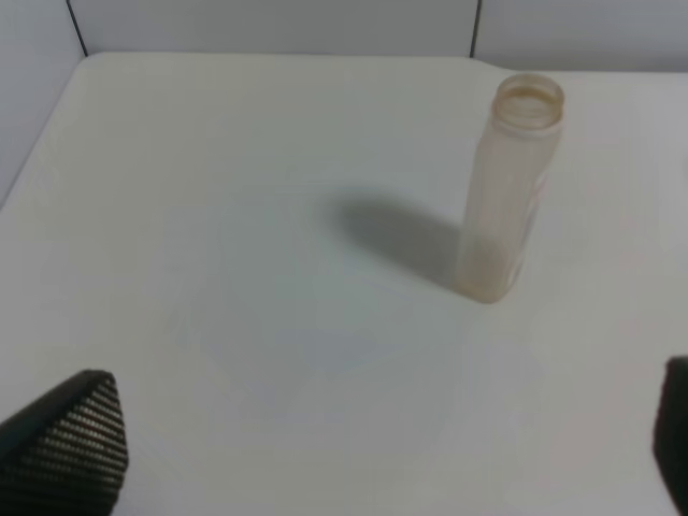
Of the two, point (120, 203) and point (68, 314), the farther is point (120, 203).
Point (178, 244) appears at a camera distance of 20.3 inches.
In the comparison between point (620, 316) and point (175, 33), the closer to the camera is point (620, 316).
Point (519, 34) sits 26.7 inches from the camera.
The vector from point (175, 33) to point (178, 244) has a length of 11.6 inches.
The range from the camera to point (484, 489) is 15.3 inches.
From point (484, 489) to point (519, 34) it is 18.9 inches.
